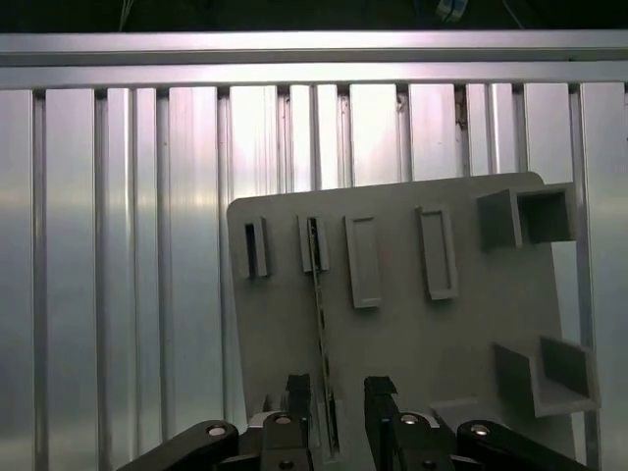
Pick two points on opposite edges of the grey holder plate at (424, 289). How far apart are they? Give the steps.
True size ≈ 20.4 cm
Edge pixels: (240, 336), (558, 313)
Size in pixels = sqrt((558 - 240)^2 + (336 - 313)^2) = 319 px
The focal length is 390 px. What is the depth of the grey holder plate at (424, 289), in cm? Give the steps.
Depth = focal length * true size / size in pixels = 390 * 20.4 / 319 = 24.9 cm
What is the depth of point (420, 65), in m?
0.260
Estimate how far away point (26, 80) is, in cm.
25.0
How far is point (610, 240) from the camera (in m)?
0.260
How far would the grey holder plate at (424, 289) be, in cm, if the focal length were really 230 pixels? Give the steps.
Depth = focal length * true size / size in pixels = 230 * 20.4 / 319 = 14.7 cm
